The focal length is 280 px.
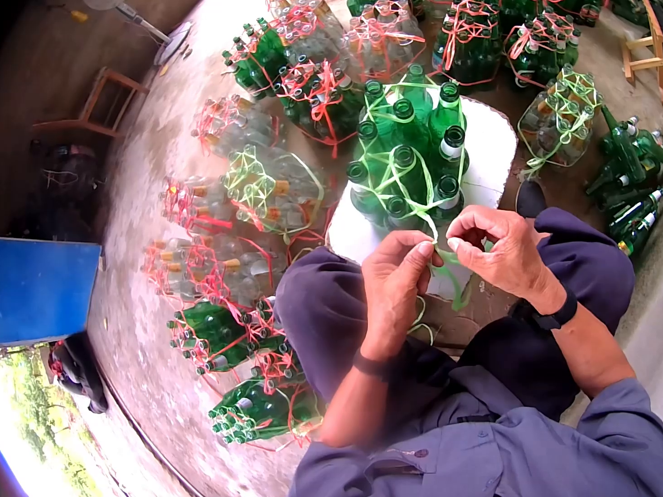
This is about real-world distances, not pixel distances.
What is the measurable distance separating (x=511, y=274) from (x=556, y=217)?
0.297 metres

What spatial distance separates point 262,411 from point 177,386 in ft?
2.442

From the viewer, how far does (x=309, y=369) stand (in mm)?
373

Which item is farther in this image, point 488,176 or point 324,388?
point 488,176

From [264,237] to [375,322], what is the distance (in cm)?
74.1

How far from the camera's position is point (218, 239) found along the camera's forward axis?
2.762 feet

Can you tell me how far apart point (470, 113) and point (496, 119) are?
6.3 cm

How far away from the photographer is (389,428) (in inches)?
13.99

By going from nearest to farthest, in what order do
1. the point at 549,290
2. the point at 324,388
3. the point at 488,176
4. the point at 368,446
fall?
1. the point at 549,290
2. the point at 368,446
3. the point at 324,388
4. the point at 488,176

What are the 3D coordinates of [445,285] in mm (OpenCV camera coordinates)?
(356, 119, 823)

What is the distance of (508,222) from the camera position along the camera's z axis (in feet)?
0.757

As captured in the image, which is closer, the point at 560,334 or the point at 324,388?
the point at 560,334

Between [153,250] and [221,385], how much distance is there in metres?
0.613

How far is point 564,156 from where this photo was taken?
515mm

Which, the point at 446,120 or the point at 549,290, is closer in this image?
the point at 549,290

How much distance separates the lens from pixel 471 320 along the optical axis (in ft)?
2.343

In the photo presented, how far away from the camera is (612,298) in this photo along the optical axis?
0.214 metres

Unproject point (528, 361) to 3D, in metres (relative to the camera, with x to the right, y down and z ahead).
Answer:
(0.301, 0.181, 0.330)

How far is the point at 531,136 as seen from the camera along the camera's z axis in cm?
56.5

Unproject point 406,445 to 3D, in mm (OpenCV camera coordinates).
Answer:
(85, 255, 286)

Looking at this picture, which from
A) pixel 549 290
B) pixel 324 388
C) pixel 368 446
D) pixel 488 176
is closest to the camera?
pixel 549 290

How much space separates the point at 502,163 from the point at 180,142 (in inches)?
56.40

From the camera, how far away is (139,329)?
52.21 inches
